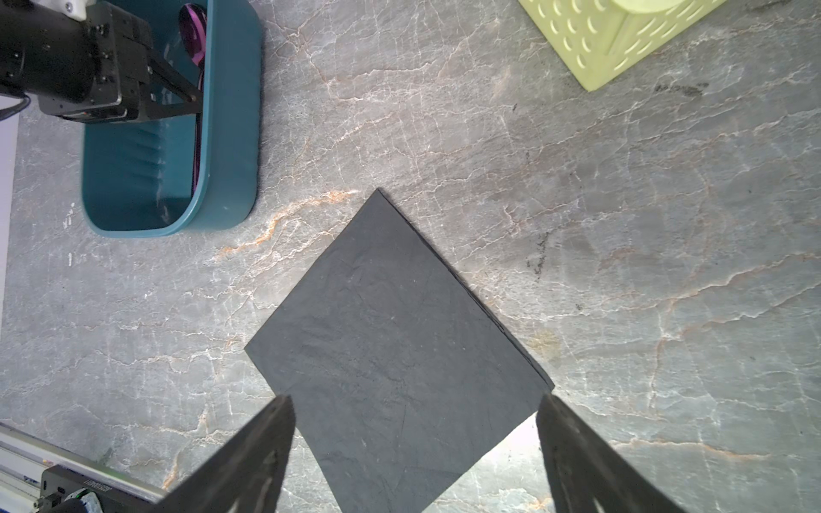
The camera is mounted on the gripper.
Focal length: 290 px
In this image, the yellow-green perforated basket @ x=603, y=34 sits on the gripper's right.
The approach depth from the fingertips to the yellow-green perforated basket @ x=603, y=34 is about 12.1cm.
